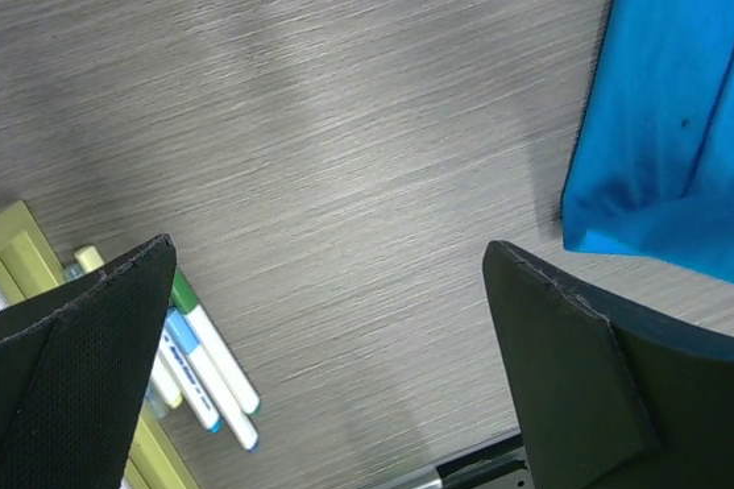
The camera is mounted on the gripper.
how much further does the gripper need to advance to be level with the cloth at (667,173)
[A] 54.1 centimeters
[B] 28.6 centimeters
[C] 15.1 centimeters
C
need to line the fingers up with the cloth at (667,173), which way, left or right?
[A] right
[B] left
A
